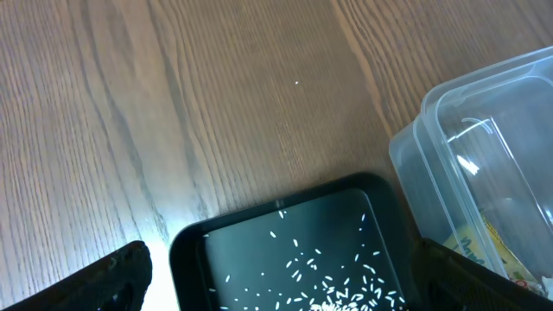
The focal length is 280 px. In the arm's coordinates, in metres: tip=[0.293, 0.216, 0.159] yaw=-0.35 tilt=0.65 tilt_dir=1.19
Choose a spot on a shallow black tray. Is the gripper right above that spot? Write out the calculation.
Shallow black tray: pixel (187, 242)
Where the gripper would land: (272, 228)
Offset right in the image ~ -0.077 m
Offset up in the image ~ -0.012 m
Image right, in the arm's axes = (cos(yaw), sin(yaw)) = (cos(-0.35), sin(-0.35)) = (0.939, -0.343)
Image up, in the arm's axes = (-sin(yaw), cos(yaw)) = (0.343, 0.939)
Move = offset right * image right + offset up * image up = -0.077 * (0.939, -0.343) + (-0.012) * (0.343, 0.939) = (-0.076, 0.015) m
Target = tip + move = (0.293, 0.216) + (-0.076, 0.015) = (0.217, 0.231) m
Distance to move = sqrt((-0.076)**2 + 0.015**2) = 0.077 m
Lined up (within 0.02 m)? 0.077 >= 0.02, so no
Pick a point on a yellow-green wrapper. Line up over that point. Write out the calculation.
Yellow-green wrapper: pixel (484, 246)
Where the gripper would land: (272, 228)
Offset right in the image ~ 0.125 m
Offset up in the image ~ -0.004 m
Image right, in the arm's axes = (cos(yaw), sin(yaw)) = (cos(-0.35), sin(-0.35)) = (0.939, -0.343)
Image up, in the arm's axes = (-sin(yaw), cos(yaw)) = (0.343, 0.939)
Move = offset right * image right + offset up * image up = 0.125 * (0.939, -0.343) + (-0.004) * (0.343, 0.939) = (0.116, -0.047) m
Target = tip + move = (0.293, 0.216) + (0.116, -0.047) = (0.409, 0.169) m
Distance to move = sqrt(0.116**2 + (-0.047)**2) = 0.125 m
Lined up before moving (within 0.02 m)? 0.125 >= 0.02, so no
